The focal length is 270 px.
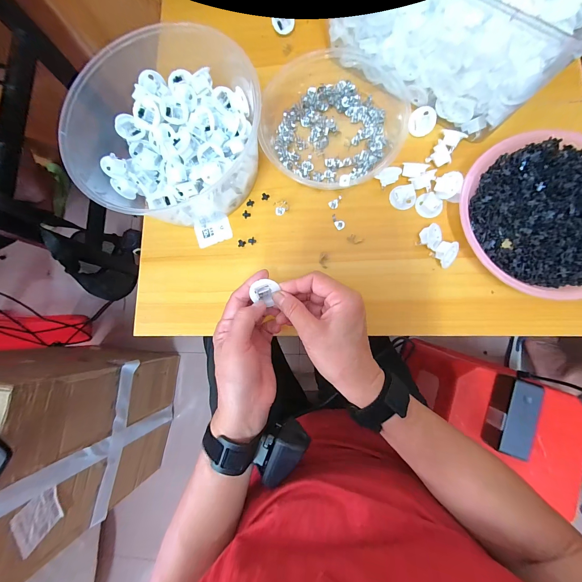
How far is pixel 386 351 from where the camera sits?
1.374 ft

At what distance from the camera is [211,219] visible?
37.5 centimetres

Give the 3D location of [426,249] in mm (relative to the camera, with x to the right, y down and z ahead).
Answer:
(170, -52, 340)

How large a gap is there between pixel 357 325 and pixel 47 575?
900 mm

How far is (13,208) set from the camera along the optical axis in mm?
465

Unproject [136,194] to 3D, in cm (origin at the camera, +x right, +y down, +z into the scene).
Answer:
(-21.1, -13.1, 36.8)

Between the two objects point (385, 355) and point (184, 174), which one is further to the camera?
point (385, 355)

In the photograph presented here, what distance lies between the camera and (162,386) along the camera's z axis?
0.785 meters

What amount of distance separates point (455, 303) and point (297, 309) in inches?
8.50

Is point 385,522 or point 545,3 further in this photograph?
point 545,3

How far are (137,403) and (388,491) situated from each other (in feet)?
2.160

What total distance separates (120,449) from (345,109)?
0.825 meters

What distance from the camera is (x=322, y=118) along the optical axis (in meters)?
0.377

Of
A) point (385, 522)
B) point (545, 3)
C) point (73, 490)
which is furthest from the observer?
point (73, 490)

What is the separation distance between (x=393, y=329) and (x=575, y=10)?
1.285 feet

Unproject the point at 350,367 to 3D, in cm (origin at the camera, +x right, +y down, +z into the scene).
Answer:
(5.2, 6.6, 23.4)

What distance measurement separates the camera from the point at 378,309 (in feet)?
1.172

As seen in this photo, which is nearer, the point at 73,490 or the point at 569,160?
the point at 569,160

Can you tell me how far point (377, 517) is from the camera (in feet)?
0.764

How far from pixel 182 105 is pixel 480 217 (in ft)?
1.299

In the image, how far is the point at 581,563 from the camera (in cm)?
20.5

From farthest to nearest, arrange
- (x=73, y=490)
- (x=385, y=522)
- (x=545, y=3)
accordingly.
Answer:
(x=73, y=490) → (x=545, y=3) → (x=385, y=522)

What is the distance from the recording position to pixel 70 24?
0.538 metres
